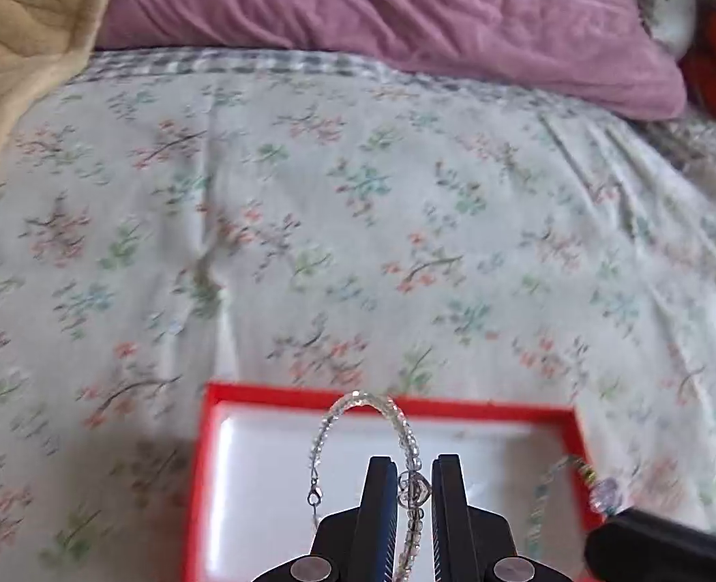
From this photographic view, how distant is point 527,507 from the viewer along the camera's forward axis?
21.5cm

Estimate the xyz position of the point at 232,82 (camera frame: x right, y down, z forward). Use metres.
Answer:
(-0.120, -0.193, 0.427)

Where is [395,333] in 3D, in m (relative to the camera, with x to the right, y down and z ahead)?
(0.023, 0.027, 0.314)

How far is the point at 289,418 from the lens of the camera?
0.739 feet

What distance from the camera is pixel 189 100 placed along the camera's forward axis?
1.297 feet

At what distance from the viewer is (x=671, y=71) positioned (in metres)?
0.608

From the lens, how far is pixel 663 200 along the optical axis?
0.431 meters

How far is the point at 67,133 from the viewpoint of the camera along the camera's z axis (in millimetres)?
360

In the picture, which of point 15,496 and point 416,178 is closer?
point 15,496

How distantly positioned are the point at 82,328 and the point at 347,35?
1.429 feet

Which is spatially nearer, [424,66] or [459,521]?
[459,521]

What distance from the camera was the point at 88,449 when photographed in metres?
0.229

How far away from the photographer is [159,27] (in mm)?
492

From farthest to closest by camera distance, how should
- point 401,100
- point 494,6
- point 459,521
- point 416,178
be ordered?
point 494,6 → point 401,100 → point 416,178 → point 459,521

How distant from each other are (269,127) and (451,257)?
0.178 m

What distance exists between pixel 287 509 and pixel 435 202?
0.261 metres

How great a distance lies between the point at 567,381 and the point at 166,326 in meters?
0.260

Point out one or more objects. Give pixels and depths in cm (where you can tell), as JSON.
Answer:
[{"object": "open red box", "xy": [213, 475], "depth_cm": 19.9}, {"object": "clear beaded bracelet", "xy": [404, 434]}]
